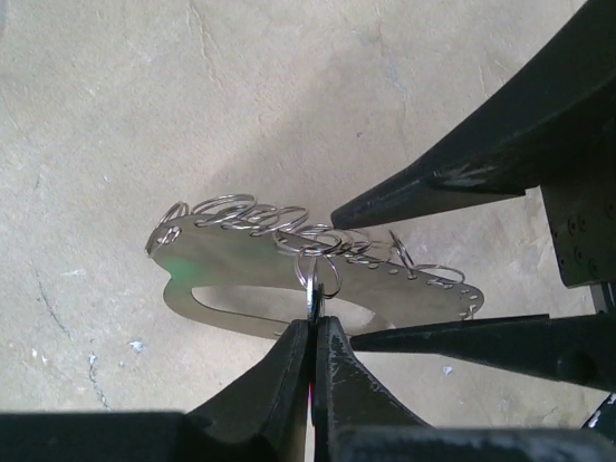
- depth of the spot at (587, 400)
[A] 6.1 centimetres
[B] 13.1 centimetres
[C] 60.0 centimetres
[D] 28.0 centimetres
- D
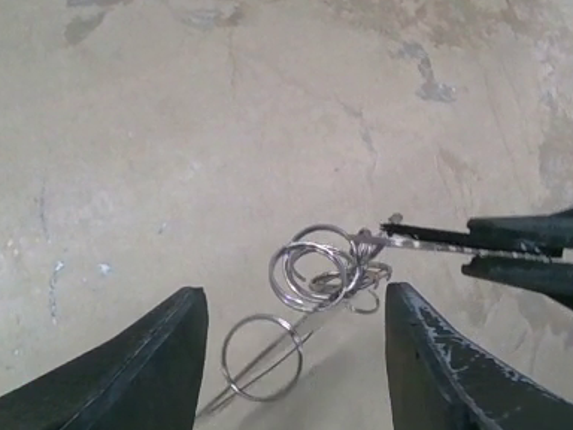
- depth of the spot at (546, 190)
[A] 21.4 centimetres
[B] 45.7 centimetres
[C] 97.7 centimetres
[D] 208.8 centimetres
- B
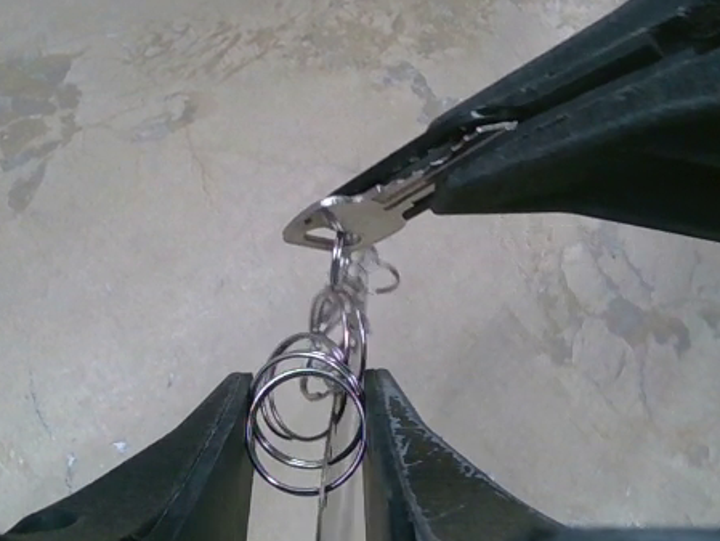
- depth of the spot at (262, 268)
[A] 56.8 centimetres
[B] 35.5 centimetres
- B
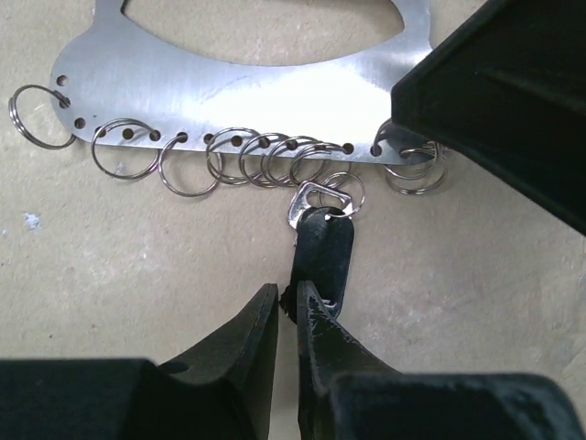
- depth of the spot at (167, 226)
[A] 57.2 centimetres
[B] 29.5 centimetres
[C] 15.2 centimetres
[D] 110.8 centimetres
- C
